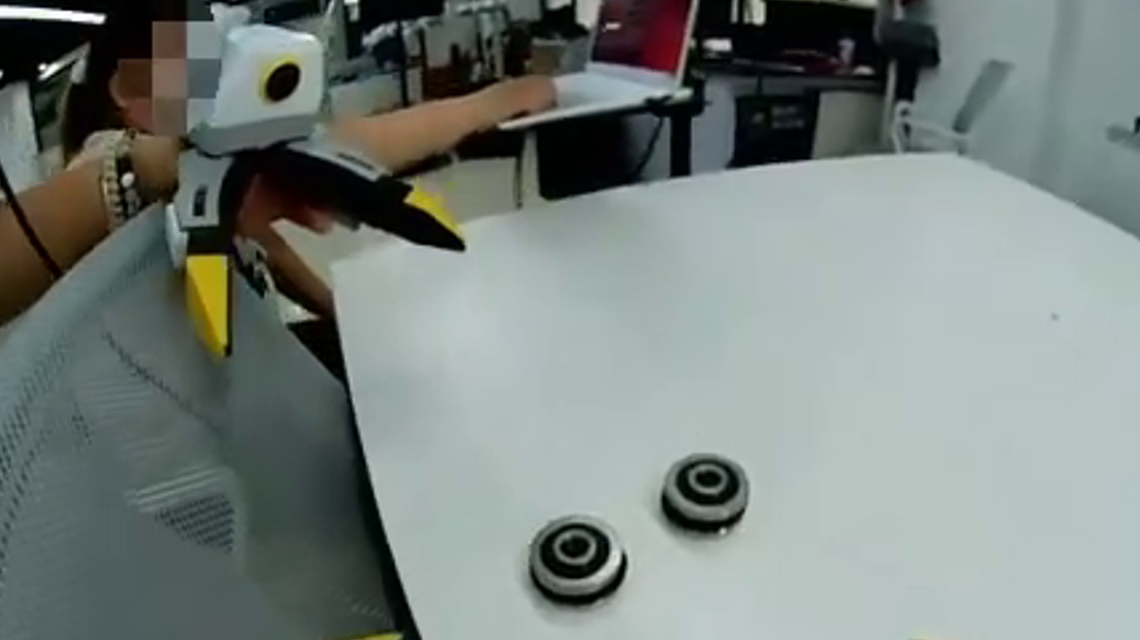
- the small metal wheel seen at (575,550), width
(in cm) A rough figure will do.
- Probably around 4 cm.
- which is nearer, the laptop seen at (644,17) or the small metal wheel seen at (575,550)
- The small metal wheel is the nearer one.
